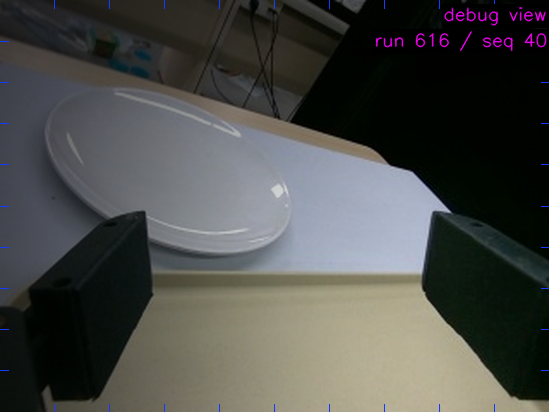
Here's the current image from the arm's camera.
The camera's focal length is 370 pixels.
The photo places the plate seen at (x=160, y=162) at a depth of 12.4 in.
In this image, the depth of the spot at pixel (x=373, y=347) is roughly 11.3 in.
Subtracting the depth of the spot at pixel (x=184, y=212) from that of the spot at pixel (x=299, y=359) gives -1.7 in.
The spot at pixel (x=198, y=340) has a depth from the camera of 8.3 in.
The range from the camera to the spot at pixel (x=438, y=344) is 13.3 in.
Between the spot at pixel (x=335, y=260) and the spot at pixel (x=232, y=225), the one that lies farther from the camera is the spot at pixel (x=335, y=260).
